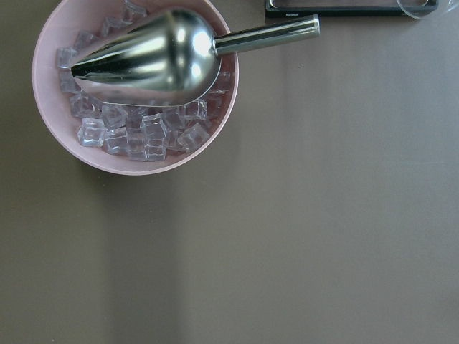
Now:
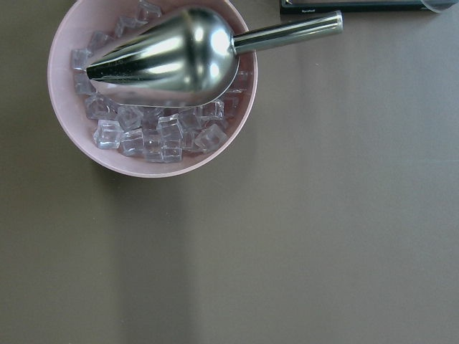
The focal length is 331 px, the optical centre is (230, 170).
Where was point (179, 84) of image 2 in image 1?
[162, 83]
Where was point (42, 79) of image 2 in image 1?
[29, 78]
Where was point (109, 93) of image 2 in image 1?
[94, 92]
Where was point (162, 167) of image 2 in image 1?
[145, 165]
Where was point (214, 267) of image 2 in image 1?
[197, 265]
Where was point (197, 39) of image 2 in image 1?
[179, 40]
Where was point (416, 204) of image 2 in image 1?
[396, 205]
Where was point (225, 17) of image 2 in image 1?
[208, 19]
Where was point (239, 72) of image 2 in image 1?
[222, 73]
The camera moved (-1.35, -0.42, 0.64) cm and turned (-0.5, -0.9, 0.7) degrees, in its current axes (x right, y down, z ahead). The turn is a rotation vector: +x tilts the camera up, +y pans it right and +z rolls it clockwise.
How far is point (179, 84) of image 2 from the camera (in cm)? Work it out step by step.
Match in image 1: (162, 83)
Lens distortion: small
With the camera's turn undone = (162, 83) rotated by (0.5, 0.9, -0.7) degrees = (166, 81)
Shift in x = 166 - 179 = -13 px
Pixels from centre = 166 - 230 = -64 px
Depth = (focal length * move right - pixels from centre * move ahead) / shift = (331 * (-1.35) - (-64) * 0.64) / (-13) = (-446.85 - (-40.96)) / (-13) = -405.89 / (-13) = 31.2 cm
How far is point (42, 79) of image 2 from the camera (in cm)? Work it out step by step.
Match in image 1: (29, 78)
Lens distortion: small
With the camera's turn undone = (29, 78) rotated by (0.5, 0.9, -0.7) degrees = (34, 78)
Shift in x = 34 - 42 = -8 px, too small to triangulate
Depth ≈ 41.0 cm
